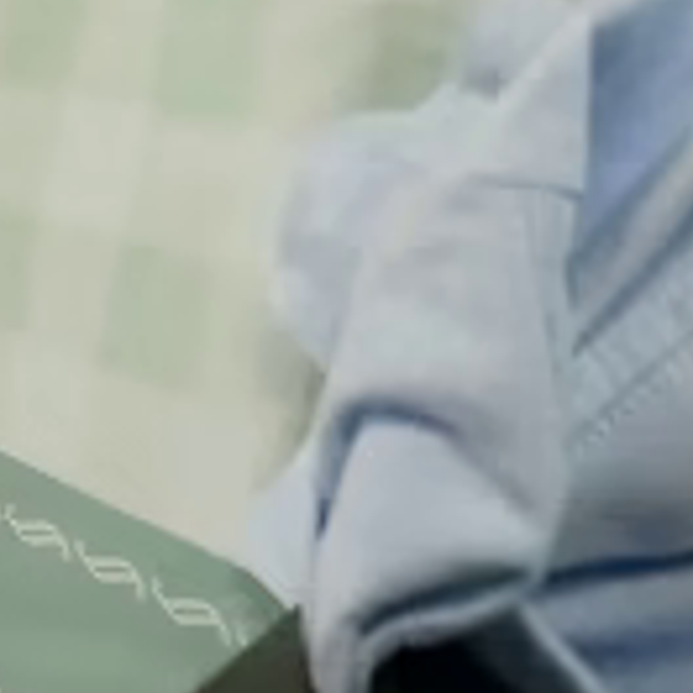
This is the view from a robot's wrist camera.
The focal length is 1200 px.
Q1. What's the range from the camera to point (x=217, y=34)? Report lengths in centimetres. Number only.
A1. 34.7

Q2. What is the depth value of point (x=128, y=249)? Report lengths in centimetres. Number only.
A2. 36.5

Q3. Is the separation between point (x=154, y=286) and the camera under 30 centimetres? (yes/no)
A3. no

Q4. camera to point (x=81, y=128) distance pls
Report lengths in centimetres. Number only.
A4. 38.1

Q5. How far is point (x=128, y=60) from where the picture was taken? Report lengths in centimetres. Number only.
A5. 36.9

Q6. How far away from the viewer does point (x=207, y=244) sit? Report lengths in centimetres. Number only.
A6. 34.5

